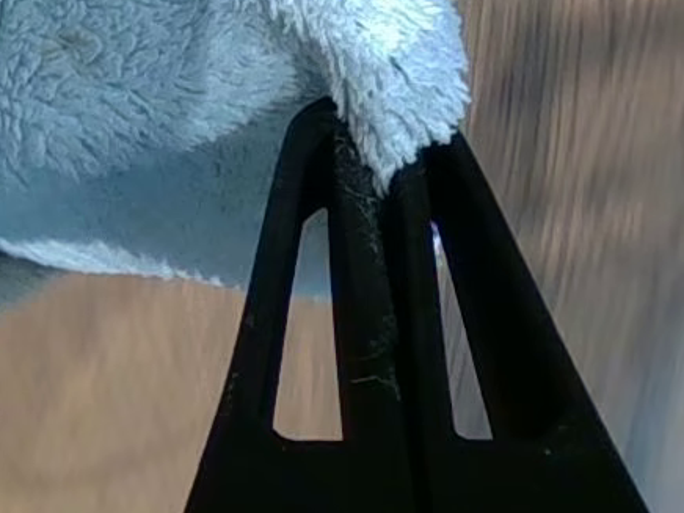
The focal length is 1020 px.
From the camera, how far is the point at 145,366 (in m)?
0.318

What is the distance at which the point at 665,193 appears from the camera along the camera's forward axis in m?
0.390

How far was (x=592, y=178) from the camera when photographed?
0.368 meters

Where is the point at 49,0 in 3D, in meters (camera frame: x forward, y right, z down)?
(0.145, -0.043, -0.037)

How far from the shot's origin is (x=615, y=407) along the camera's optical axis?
46.2 centimetres

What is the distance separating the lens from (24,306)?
282mm

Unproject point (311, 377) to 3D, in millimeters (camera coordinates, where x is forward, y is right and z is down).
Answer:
(357, -11, 41)

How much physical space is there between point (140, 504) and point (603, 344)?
0.651ft

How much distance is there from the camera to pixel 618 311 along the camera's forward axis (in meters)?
0.419

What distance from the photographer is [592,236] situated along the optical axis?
38.6 cm

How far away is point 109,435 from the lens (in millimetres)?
327

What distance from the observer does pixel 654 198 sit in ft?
1.272

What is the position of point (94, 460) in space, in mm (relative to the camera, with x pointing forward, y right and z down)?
(330, -80, 65)

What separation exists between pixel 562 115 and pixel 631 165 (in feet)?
0.148
